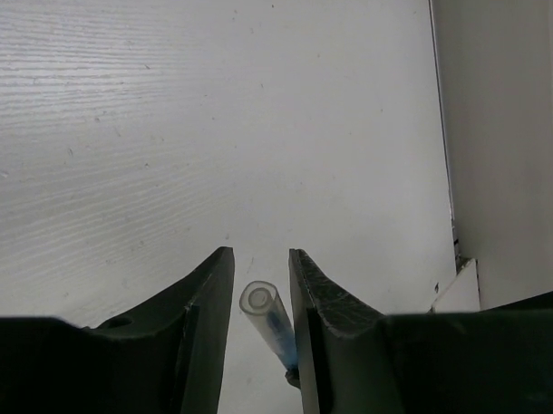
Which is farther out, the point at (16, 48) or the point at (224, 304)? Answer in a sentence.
That would be the point at (16, 48).
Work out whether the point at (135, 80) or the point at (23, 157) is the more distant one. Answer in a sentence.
It would be the point at (135, 80).
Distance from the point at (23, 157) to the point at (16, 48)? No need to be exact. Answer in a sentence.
That's roughly 56 millimeters.
